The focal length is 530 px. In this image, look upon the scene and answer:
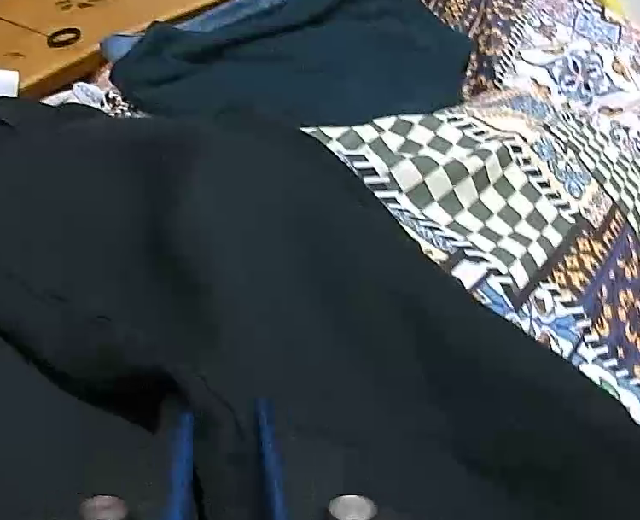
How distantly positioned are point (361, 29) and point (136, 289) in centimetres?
42.9

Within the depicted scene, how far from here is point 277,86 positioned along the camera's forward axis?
0.434 meters

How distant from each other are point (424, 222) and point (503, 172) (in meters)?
0.085

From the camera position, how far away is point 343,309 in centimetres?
17.2

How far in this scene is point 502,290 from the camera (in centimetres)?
26.2

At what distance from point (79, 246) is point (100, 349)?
2.20 inches

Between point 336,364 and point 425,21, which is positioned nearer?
point 336,364

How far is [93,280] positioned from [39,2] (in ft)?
2.378

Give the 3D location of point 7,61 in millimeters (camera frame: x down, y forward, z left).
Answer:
(-249, 525, 367)

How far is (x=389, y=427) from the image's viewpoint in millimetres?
147

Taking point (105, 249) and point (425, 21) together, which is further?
point (425, 21)

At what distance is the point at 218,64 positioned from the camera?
443 millimetres

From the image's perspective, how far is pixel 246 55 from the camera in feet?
1.489

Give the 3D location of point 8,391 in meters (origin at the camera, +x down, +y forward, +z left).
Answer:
(0.037, 0.126, 0.086)

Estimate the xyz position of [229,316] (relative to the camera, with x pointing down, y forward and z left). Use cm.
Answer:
(1.7, 15.7, 2.7)

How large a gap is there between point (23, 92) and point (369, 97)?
374 millimetres

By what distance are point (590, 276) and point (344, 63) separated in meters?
0.296

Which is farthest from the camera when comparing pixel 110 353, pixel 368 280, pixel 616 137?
pixel 616 137

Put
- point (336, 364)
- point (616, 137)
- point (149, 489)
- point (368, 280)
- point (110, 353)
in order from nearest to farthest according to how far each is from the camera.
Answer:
1. point (149, 489)
2. point (110, 353)
3. point (336, 364)
4. point (368, 280)
5. point (616, 137)

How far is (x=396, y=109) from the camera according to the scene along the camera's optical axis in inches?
17.64

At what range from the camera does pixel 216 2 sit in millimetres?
696

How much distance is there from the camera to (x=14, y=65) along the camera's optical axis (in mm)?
521

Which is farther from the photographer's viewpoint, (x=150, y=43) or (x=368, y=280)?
(x=150, y=43)
